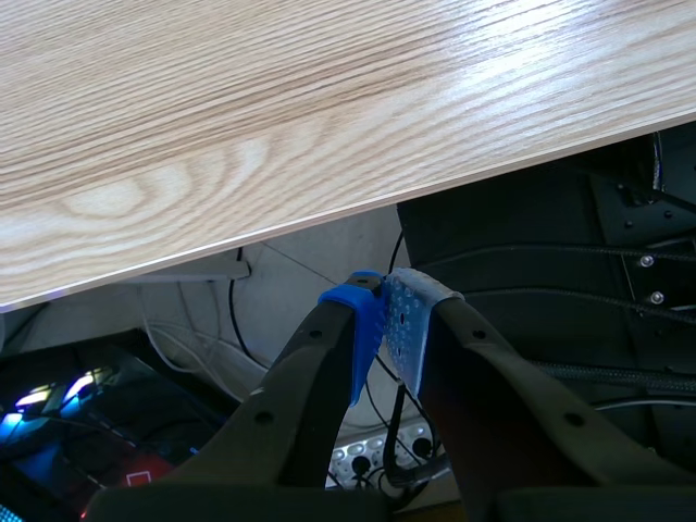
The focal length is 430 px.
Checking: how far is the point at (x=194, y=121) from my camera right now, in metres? I'd estimate 0.161 metres.
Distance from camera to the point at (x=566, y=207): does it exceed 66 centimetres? Nope.
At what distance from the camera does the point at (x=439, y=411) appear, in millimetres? 98 millimetres from the camera.
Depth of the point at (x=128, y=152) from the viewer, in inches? 6.5 inches, roughly.
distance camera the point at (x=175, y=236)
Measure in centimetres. 16.2 centimetres from the camera.
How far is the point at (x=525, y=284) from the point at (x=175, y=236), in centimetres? They're about 30.3 centimetres apart.
